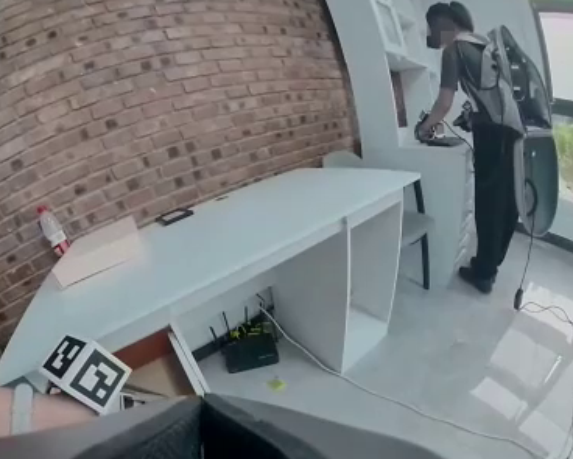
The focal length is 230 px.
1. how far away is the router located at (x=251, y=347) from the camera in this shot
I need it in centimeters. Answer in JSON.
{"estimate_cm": 105.9}
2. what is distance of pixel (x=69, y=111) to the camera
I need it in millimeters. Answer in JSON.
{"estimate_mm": 577}
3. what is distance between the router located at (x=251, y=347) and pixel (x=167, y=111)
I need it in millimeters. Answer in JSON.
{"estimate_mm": 1124}
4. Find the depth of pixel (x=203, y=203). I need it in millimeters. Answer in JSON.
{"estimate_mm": 957}
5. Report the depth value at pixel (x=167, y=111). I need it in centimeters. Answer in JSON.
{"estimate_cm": 82.5}
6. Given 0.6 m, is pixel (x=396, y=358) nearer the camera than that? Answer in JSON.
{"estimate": false}
